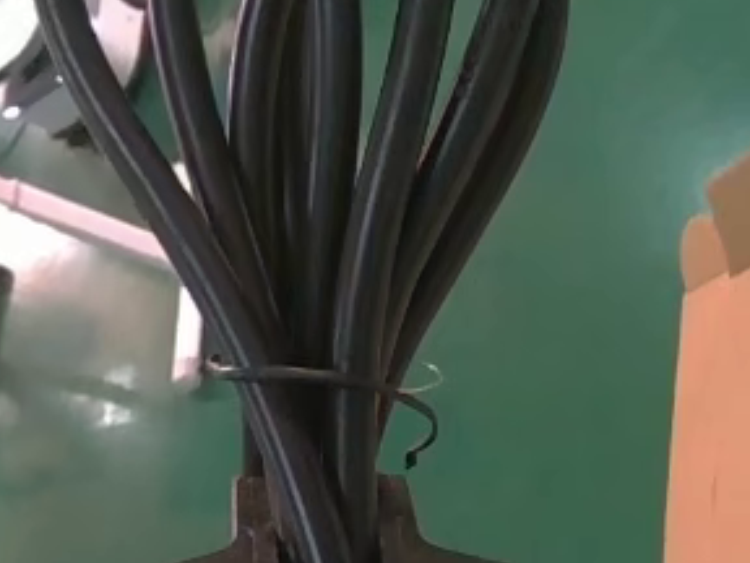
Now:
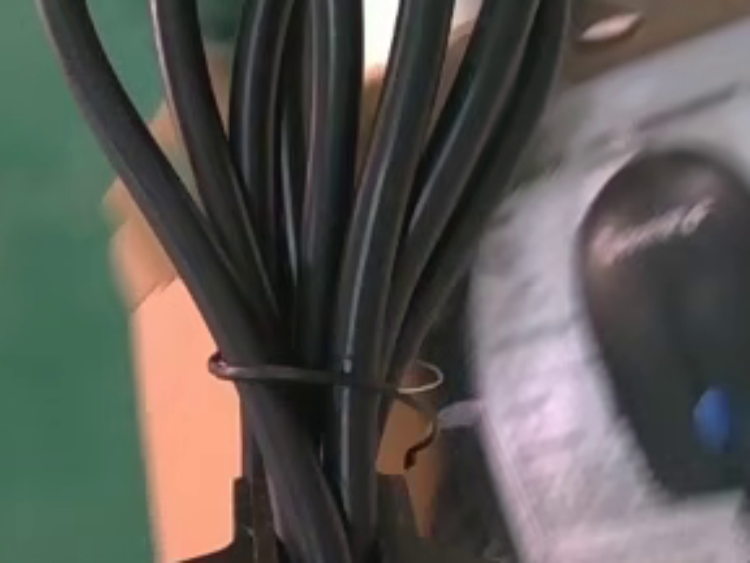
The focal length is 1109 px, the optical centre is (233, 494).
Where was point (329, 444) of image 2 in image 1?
on the gripper
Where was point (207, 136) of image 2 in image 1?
on the gripper
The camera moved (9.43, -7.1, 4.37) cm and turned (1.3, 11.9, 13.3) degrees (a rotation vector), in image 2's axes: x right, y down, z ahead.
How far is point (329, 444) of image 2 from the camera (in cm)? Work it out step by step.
Match in image 1: it moves with the camera, so can't triangulate
Depth by eye ≈ 13.4 cm
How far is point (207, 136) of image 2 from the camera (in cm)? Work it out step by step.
Match in image 1: it moves with the camera, so can't triangulate
Depth by eye ≈ 13.7 cm
